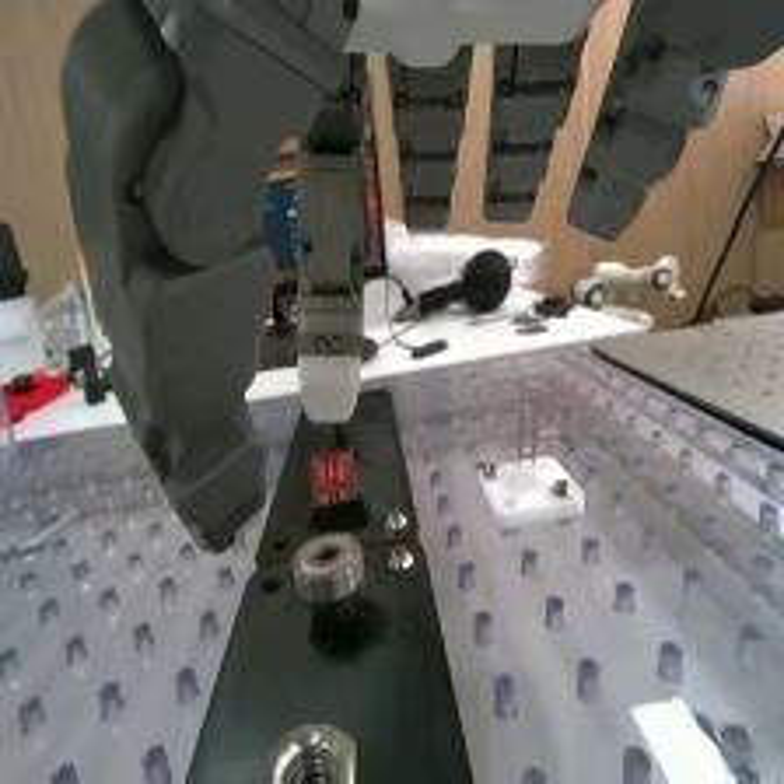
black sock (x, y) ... not in view
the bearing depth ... 15 centimetres
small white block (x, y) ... (530,491)
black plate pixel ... (376,673)
